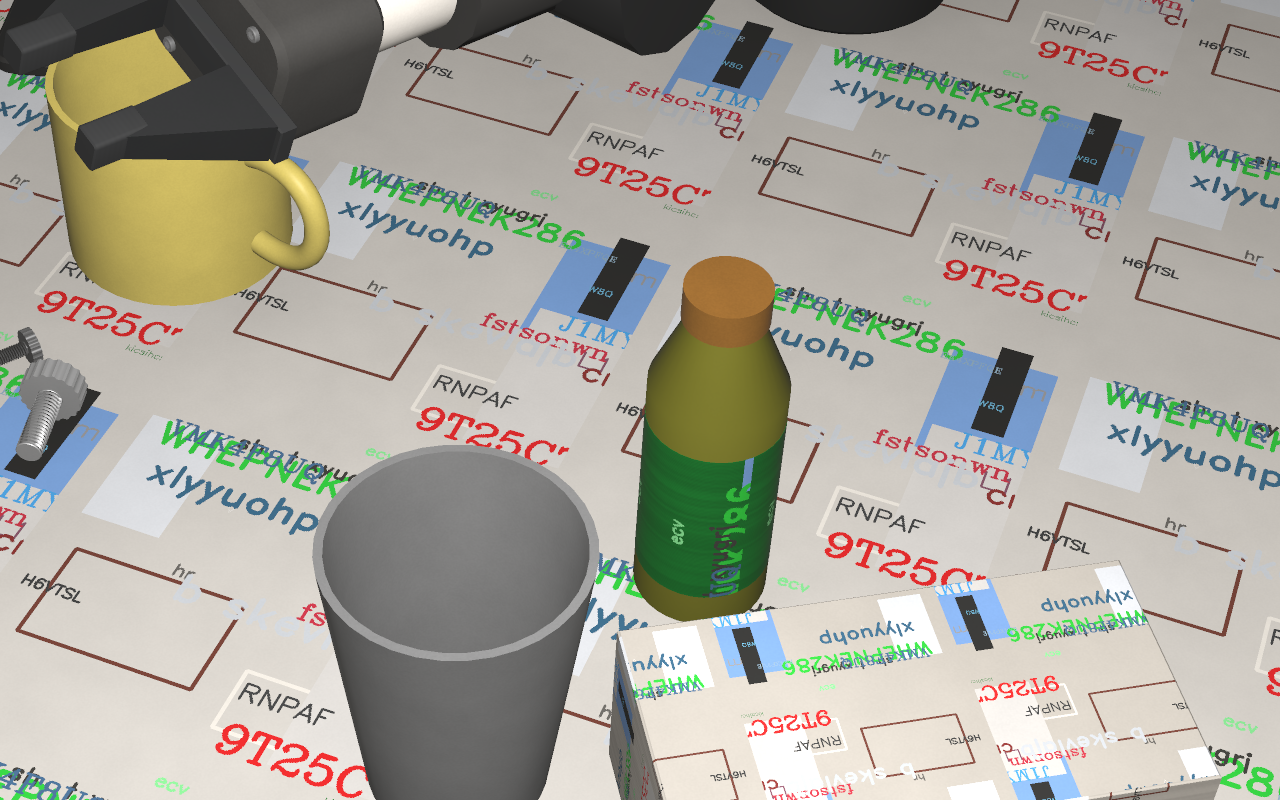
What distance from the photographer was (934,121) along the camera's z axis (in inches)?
42.38

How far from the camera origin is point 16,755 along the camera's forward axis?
812 millimetres

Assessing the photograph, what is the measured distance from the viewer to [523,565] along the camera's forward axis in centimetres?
79.0

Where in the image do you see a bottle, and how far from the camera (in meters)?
[712, 447], 0.801 meters

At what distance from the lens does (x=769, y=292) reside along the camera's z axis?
30.77 inches

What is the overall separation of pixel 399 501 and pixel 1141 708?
245 mm

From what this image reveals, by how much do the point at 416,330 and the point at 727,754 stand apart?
28.6 centimetres

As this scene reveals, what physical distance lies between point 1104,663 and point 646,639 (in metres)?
0.148

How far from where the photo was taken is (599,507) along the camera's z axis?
2.965 ft

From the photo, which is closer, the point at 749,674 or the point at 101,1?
the point at 101,1

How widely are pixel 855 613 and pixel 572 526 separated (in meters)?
0.100

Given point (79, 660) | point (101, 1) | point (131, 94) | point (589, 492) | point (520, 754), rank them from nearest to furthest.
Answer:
1. point (101, 1)
2. point (520, 754)
3. point (79, 660)
4. point (589, 492)
5. point (131, 94)

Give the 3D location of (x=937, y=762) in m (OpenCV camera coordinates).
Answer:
(0.092, 0.112, 0.746)

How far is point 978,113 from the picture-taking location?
1082 millimetres

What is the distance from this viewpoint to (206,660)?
0.844 m

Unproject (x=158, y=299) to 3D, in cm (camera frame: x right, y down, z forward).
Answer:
(-19.3, -4.0, 96.6)

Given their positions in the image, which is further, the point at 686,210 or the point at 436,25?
the point at 686,210

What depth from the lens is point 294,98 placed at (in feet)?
2.372
